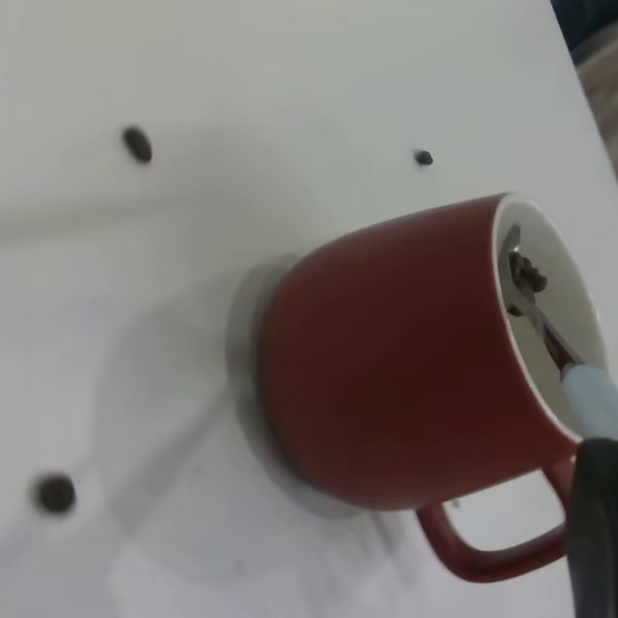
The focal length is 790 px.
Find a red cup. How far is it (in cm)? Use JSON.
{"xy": [413, 398], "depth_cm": 21.2}
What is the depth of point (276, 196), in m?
0.287
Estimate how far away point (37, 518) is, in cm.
17.6
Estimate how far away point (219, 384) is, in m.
0.234
